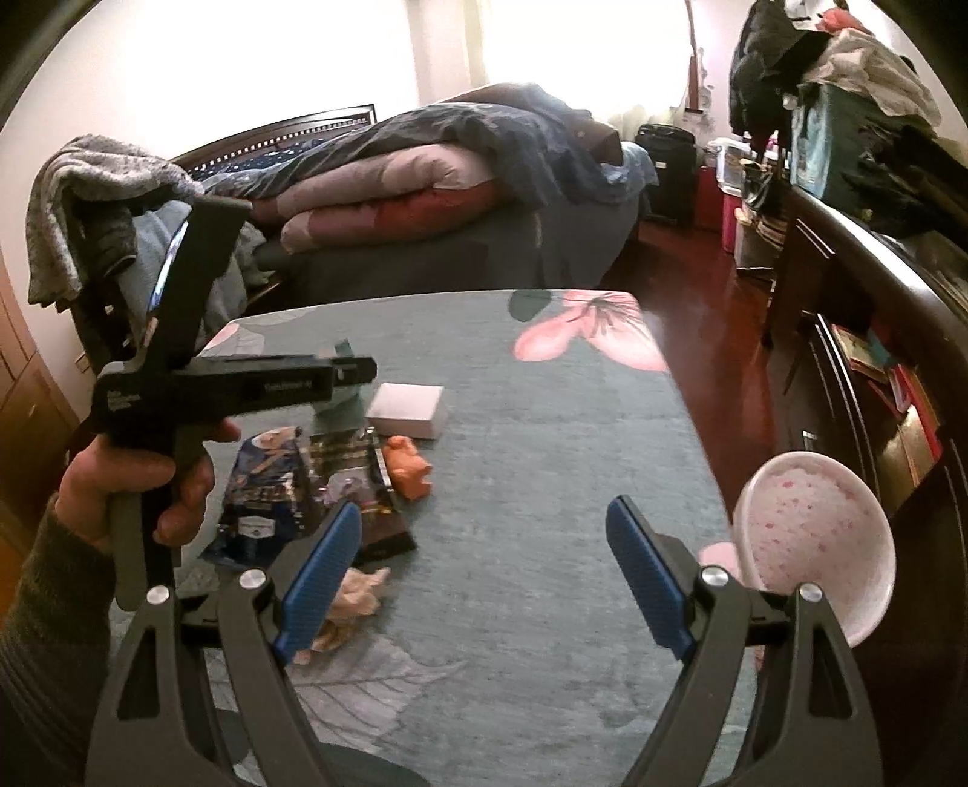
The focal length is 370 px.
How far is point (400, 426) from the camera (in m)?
0.25
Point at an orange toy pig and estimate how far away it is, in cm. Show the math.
Location: (410, 465)
Endpoints: (397, 435), (420, 499)
Apparent size = sqrt((420 - 397)**2 + (499 - 435)**2) = 68 px
Actual size ~ 4.2 cm
Distance = focal length * actual size / apparent size = 370 * 4.2 / 68 = 22.9 cm
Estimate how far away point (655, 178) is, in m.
1.66
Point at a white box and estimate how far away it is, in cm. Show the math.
Location: (407, 410)
Endpoints: (367, 409), (444, 414)
Apparent size = sqrt((444 - 367)**2 + (414 - 409)**2) = 77 px
Actual size ~ 5.6 cm
Distance = focal length * actual size / apparent size = 370 * 5.6 / 77 = 26.9 cm
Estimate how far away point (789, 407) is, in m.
0.75
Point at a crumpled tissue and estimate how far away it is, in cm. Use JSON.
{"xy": [349, 606], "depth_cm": 13.9}
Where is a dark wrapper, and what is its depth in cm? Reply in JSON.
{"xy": [362, 484], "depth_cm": 19.7}
